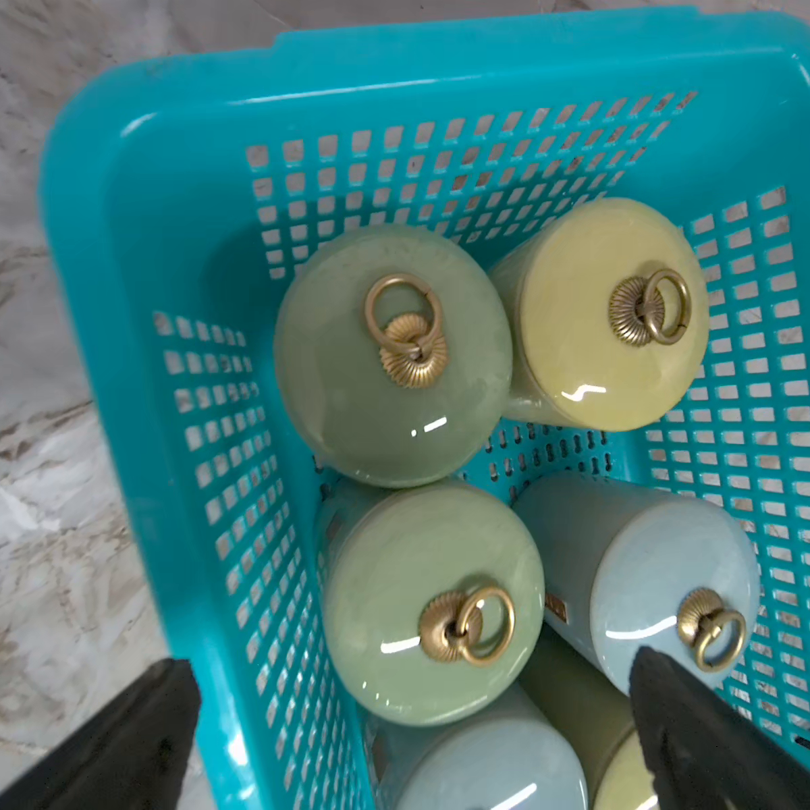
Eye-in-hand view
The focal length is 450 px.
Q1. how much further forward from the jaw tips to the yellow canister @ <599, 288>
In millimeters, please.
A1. Looks like 99 mm.

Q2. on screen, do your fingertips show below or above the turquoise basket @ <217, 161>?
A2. The fingertips appear below the turquoise basket @ <217, 161> in the 2D image.

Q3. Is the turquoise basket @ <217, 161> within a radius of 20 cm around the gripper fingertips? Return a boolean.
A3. true

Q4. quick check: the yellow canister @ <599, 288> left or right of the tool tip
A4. I'd say right.

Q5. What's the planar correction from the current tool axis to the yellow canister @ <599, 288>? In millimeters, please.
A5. To center the yellow canister @ <599, 288> on the tool axis, the gripper moves 64 mm to the right and 55 mm up.

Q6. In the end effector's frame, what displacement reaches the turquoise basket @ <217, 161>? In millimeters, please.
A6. It's 55 mm to the left, 91 mm up and 80 mm forward in the gripper's frame.

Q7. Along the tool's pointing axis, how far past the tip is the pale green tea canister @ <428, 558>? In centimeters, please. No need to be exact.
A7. 5 cm along the approach axis.

